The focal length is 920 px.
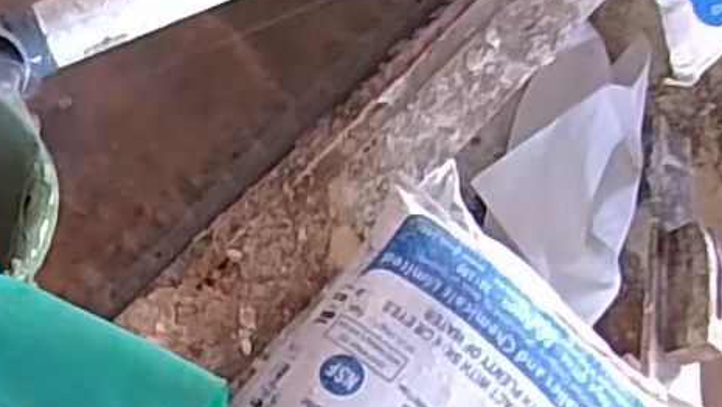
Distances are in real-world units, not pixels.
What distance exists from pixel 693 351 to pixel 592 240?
0.852 ft

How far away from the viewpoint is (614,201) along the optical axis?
5.391ft

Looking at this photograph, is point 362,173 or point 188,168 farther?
point 188,168

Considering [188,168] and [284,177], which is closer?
[284,177]

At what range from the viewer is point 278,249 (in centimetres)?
118.5

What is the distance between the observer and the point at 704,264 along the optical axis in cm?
141.4

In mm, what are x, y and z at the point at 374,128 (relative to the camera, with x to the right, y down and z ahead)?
(16, -99, 1209)

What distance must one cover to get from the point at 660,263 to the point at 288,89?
2.008ft

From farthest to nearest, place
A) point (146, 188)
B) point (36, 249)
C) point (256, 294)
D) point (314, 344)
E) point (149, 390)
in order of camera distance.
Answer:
point (146, 188) > point (256, 294) > point (314, 344) > point (36, 249) > point (149, 390)

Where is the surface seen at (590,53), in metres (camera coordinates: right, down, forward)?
(0.386, -0.258, 1.627)

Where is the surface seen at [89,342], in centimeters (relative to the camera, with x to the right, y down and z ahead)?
(-9.9, 5.1, 32.9)

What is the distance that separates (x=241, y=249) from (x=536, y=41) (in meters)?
0.487

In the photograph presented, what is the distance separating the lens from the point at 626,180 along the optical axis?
1655mm

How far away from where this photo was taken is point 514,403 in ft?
3.544

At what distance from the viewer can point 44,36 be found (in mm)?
742

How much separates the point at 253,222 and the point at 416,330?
0.245 metres

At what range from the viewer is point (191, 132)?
4.557 ft

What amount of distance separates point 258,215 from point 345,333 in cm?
19.6

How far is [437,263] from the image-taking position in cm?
111.0

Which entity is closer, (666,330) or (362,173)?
(362,173)

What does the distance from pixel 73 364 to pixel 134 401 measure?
25mm

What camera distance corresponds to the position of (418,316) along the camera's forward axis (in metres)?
1.085

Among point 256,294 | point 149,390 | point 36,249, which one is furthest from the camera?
point 256,294
